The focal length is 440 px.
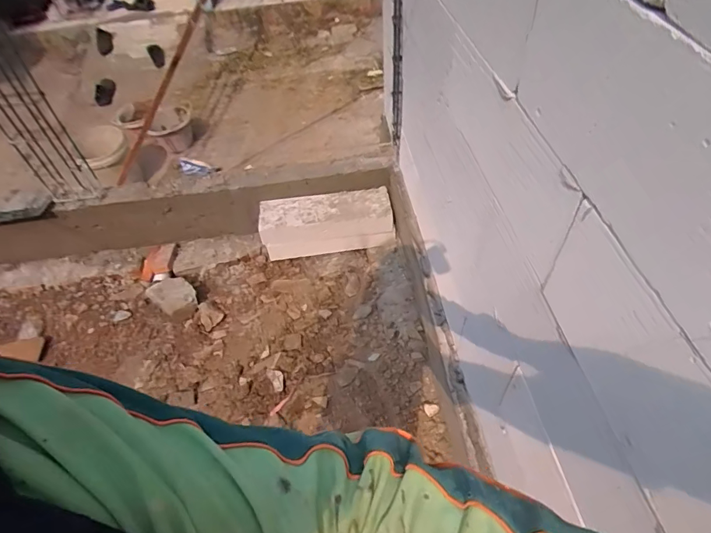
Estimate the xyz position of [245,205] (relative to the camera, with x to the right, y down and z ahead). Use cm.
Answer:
(-45.4, -25.2, 180.2)

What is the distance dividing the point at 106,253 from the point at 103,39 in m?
1.072

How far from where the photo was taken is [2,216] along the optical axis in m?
1.577

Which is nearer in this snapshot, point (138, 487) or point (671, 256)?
point (138, 487)

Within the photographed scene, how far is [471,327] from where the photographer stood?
1074 mm

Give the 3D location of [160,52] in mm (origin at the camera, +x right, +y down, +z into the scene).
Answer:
(-965, -1063, 2158)

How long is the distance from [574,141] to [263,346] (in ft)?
4.253

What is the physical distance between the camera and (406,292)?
5.827 feet

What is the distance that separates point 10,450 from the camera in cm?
16.5

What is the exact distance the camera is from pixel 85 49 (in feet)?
6.921

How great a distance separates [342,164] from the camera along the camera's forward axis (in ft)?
6.055

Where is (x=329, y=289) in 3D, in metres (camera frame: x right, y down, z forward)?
(-0.109, 0.096, 1.827)

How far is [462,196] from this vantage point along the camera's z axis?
113.7 cm

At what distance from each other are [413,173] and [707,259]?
1275 millimetres

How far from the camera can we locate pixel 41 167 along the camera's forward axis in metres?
1.523

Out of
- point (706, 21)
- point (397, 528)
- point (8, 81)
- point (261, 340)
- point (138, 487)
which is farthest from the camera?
point (261, 340)

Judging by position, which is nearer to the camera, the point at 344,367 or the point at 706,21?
the point at 706,21

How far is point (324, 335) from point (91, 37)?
1.841m

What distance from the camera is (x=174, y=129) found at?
6.773 ft

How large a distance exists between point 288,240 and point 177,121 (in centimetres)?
86.1

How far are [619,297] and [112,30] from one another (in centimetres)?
234.1

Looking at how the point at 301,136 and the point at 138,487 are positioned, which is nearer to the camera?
the point at 138,487

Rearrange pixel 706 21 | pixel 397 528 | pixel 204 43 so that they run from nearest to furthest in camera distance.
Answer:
pixel 397 528
pixel 706 21
pixel 204 43
